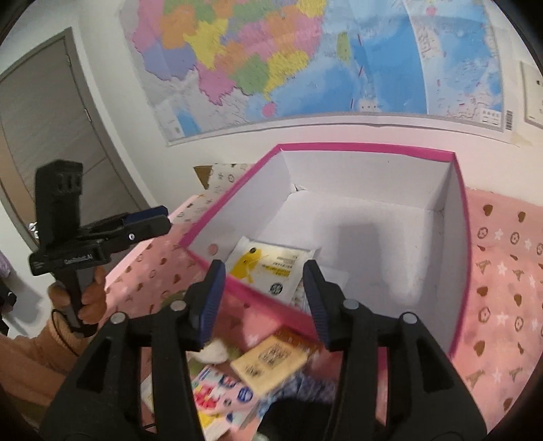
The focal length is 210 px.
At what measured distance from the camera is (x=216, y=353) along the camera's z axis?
0.176m

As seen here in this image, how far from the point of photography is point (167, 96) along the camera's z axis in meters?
0.516

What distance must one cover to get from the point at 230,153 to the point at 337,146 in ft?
1.020

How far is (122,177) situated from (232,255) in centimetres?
131.2

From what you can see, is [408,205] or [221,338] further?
[408,205]

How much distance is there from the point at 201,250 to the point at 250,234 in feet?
0.314

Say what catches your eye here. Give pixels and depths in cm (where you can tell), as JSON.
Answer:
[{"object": "grey door", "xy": [44, 136]}, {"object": "packet", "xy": [268, 268], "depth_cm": 26.6}, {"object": "box", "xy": [456, 271]}]

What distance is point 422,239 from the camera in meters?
0.225

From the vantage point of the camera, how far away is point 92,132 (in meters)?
0.953

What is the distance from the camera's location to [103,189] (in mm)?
1104

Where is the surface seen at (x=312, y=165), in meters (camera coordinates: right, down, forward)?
(0.083, -0.082, 0.344)

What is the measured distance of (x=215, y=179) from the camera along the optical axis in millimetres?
549

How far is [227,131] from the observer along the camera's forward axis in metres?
0.473

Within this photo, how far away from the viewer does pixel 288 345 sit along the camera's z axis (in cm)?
18.0

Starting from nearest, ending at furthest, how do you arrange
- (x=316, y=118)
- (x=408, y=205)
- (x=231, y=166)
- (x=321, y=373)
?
(x=321, y=373) < (x=408, y=205) < (x=316, y=118) < (x=231, y=166)

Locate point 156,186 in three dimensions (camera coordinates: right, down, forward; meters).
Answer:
(-0.641, -0.165, 1.136)

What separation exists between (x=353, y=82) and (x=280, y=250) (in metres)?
0.264
